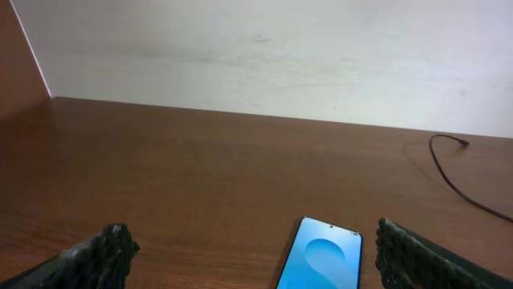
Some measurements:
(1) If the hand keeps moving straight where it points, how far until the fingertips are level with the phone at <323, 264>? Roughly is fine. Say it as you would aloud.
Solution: twelve centimetres
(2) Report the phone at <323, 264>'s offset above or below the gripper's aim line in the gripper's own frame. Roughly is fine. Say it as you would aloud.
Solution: sixteen centimetres down
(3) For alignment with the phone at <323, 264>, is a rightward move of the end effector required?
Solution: yes
